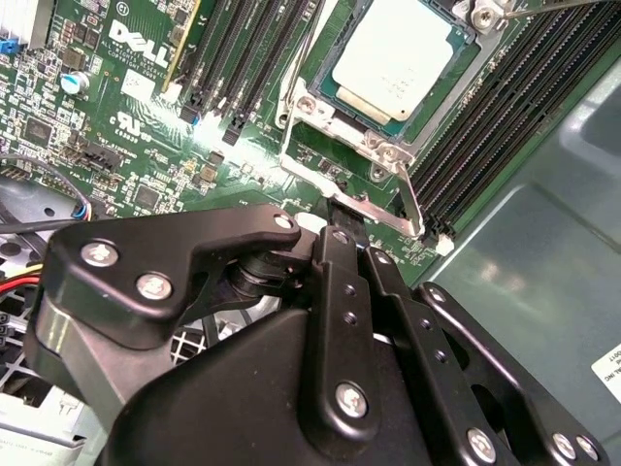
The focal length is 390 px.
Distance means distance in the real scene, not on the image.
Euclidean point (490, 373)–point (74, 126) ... 205 mm
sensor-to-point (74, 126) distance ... 186 mm
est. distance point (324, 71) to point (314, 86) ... 8 mm
